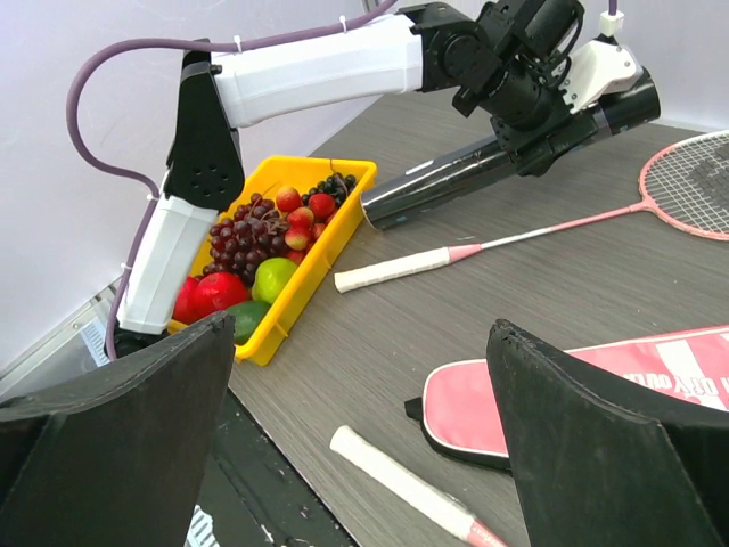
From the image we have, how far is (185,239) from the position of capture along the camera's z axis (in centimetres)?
45.4

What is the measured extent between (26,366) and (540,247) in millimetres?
848

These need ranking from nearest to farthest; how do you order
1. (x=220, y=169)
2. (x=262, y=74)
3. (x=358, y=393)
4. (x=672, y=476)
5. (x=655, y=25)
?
1. (x=672, y=476)
2. (x=262, y=74)
3. (x=220, y=169)
4. (x=358, y=393)
5. (x=655, y=25)

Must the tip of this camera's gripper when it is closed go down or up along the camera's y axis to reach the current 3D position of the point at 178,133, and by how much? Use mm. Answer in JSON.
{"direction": "up", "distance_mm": 136}

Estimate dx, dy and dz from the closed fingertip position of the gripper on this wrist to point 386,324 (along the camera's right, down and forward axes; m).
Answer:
(0.030, 0.049, 0.435)

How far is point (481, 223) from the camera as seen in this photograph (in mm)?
644

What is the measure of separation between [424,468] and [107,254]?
0.68 m

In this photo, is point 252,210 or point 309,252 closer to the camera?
point 309,252

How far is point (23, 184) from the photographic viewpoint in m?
0.68

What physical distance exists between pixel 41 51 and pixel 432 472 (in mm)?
766

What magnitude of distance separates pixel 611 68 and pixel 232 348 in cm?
47.4

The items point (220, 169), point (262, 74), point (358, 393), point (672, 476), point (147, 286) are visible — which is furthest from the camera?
point (358, 393)

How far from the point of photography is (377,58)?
0.39m

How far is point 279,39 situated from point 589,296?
42.7 centimetres

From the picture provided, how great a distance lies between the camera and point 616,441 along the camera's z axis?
0.07 m

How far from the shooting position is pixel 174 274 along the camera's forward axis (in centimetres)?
47.8

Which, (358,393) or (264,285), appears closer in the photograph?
(358,393)

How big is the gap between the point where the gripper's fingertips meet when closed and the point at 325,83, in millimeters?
309

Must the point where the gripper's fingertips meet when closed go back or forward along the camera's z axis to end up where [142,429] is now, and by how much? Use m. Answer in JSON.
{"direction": "back", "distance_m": 0.059}

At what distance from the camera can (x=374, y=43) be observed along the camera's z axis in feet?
1.26

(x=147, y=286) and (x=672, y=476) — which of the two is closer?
(x=672, y=476)

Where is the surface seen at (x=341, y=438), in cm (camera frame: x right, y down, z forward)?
(-2.7, 17.6, 47.5)

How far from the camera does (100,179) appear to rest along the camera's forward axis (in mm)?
751

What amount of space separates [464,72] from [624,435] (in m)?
0.41

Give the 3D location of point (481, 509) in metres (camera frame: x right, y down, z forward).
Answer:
(0.108, 0.222, 0.415)

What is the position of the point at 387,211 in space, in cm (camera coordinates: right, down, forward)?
(3.1, -8.9, 64.3)

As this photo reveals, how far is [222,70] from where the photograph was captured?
0.37 meters
